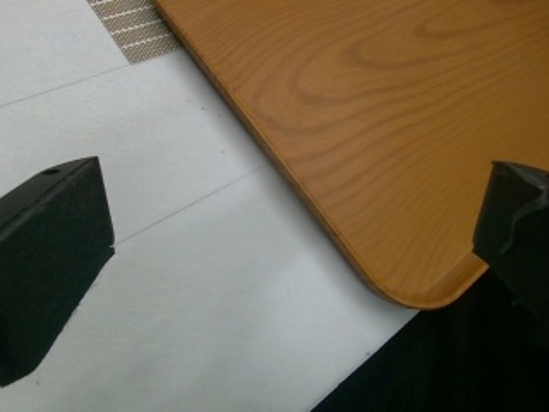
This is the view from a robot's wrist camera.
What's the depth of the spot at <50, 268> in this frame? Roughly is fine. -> Approximately 0.07m.
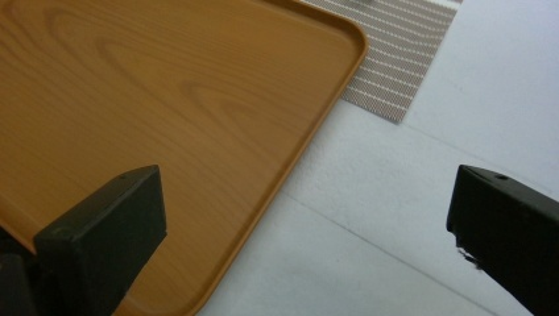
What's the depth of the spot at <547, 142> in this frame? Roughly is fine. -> Approximately 0.20m.
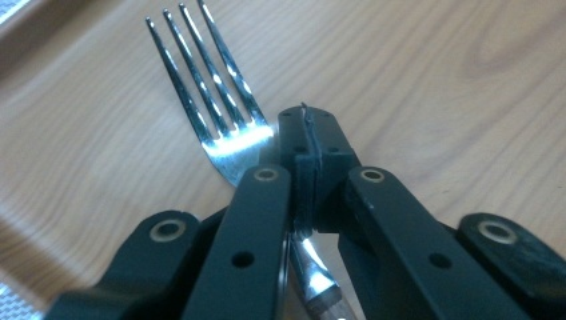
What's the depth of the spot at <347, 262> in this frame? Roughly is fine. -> Approximately 0.08m.
